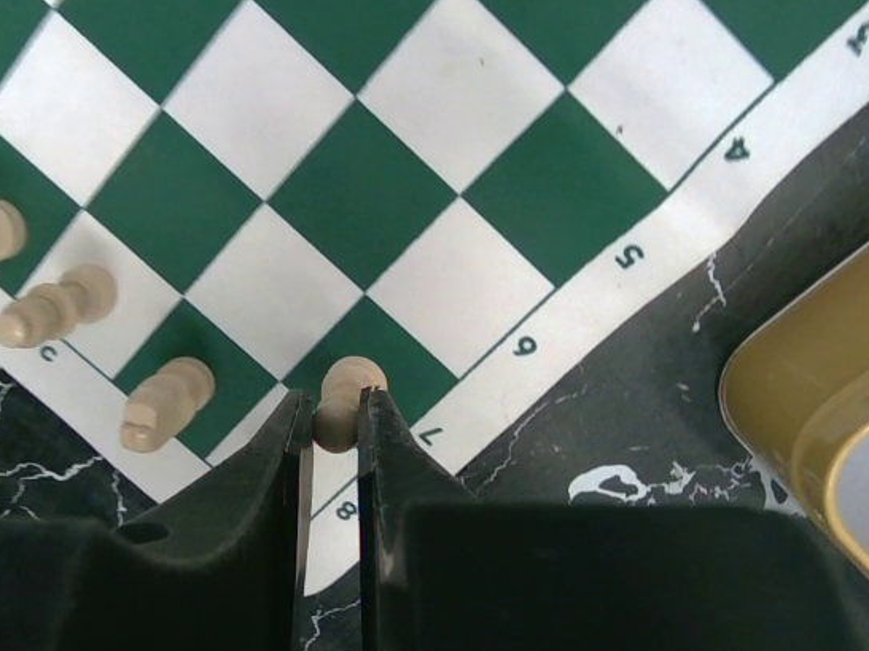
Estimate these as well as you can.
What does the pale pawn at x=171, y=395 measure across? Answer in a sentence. That'd be about 1.6 centimetres.
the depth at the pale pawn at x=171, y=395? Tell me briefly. Estimated at 18.0 centimetres.
